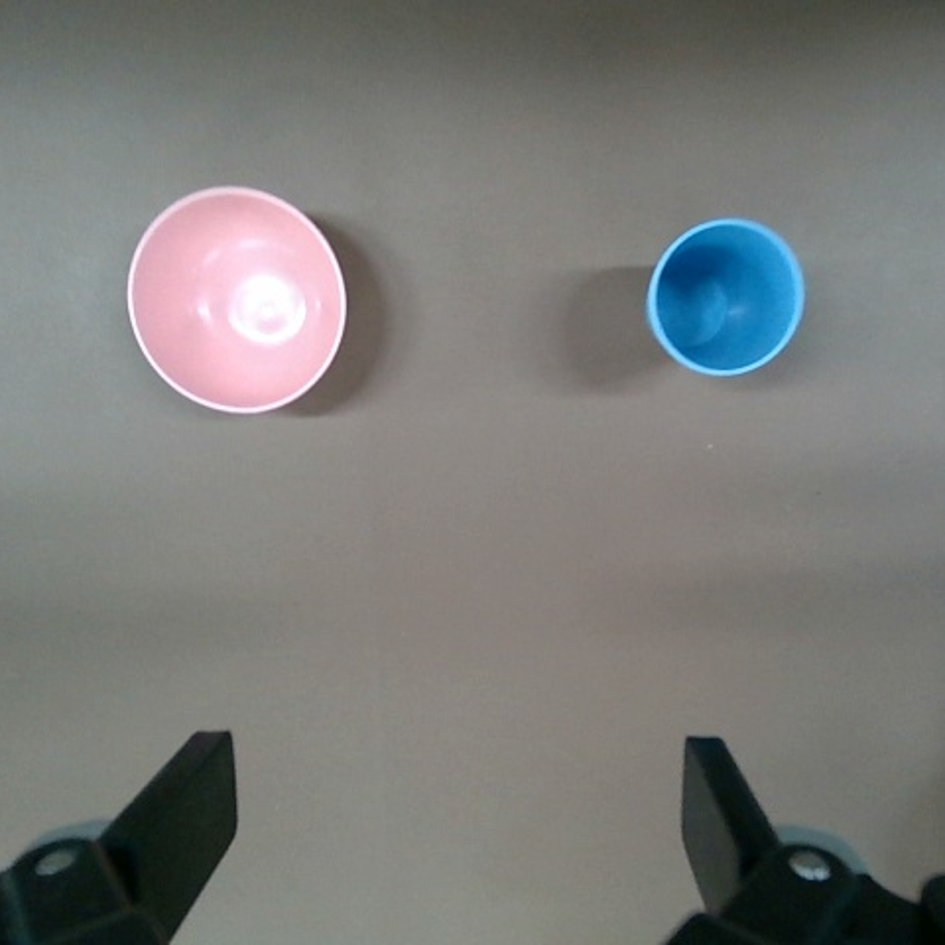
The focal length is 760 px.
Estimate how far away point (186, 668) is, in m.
0.57
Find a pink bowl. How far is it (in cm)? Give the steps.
Pixel: (233, 284)
Edge pixels: (237, 188), (237, 412)
Span in the image = 412 − 188 = 224 px
True span ≈ 13.8 cm
Distance = focal length × true span ÷ span in the image = 760 × 13.8 ÷ 224 = 46.8 cm
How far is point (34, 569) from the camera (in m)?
0.56
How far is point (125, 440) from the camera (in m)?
0.54
